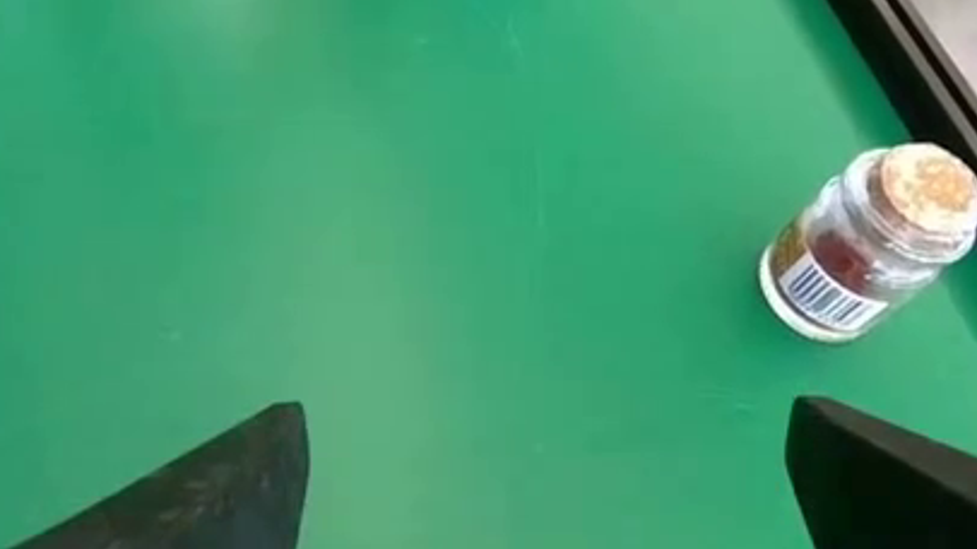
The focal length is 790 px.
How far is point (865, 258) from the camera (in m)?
0.218
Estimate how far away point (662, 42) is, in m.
0.308
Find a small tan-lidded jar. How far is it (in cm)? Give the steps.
Position in the image: (886, 227)
Opposite edges: (781, 314), (962, 163)
Apparent size = sqrt((962 - 781)^2 + (314 - 163)^2) = 236 px
True size ≈ 6.4 cm
Depth = focal length * true size / apparent size = 790 * 6.4 / 236 = 21.4 cm
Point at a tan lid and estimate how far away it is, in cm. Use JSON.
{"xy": [930, 184], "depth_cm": 21.0}
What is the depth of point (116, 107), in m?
0.249
